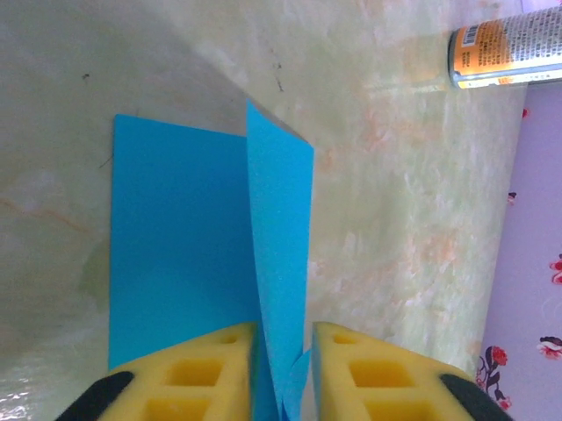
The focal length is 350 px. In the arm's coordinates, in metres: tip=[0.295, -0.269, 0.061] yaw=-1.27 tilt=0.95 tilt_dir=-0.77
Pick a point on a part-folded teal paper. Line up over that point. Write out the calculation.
Part-folded teal paper: at (212, 205)
Where the gripper would land: (188, 283)
Offset right in the image ≈ 0.010 m
Offset up in the image ≈ 0.027 m
Image right, in the arm's axes = (cos(yaw), sin(yaw)) = (cos(-1.27), sin(-1.27)) = (0.296, -0.955)
Image up, in the arm's axes = (-sin(yaw), cos(yaw)) = (0.955, 0.296)
Move = offset right × image right + offset up × image up = 0.010 × (0.296, -0.955) + 0.027 × (0.955, 0.296) = (0.029, -0.002) m
Target = tip + move = (0.295, -0.269) + (0.029, -0.002) = (0.324, -0.271) m
Distance to move = √(0.029² + (-0.002)²) = 0.029 m
Lined up to begin with (within 0.02 m)? 0.029 ≥ 0.02, so no
